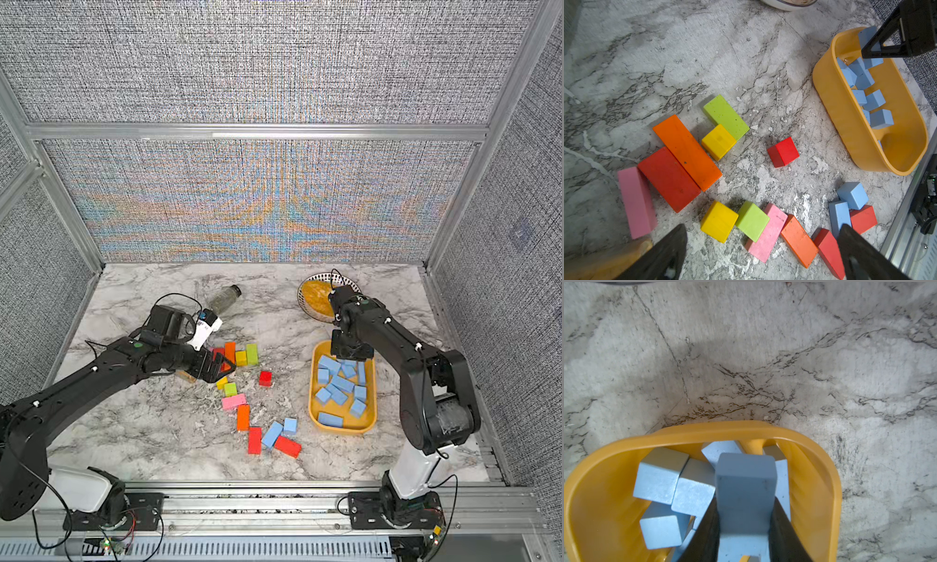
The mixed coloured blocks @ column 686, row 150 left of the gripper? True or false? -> True
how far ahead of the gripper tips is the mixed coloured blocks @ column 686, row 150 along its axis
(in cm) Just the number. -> 9.2
